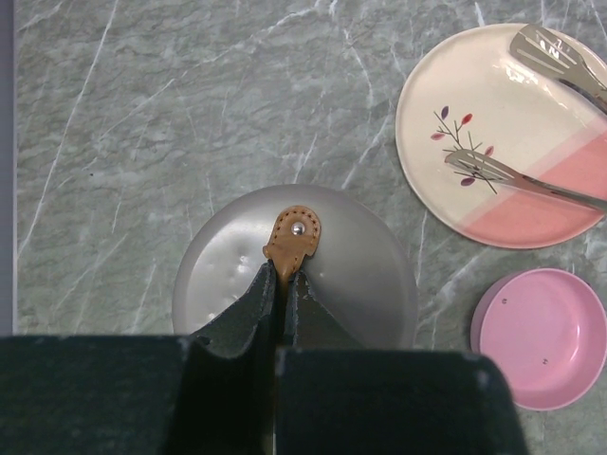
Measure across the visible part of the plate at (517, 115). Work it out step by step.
Actual span ≈ 20.7 cm
Edge pixels: (424, 58), (578, 233)
Apparent span = √((578 - 424)² + (233 - 58)²) = 233 px
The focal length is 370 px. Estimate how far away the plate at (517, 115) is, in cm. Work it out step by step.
Distance = focal length × actual span / apparent span = 370 × 20.7 / 233 = 32.9 cm
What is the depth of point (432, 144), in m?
0.34
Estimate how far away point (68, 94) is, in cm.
36.3
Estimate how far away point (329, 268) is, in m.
0.15
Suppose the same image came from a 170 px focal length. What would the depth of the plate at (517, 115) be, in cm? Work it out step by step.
Distance = focal length × actual span / apparent span = 170 × 20.7 / 233 = 15.1 cm
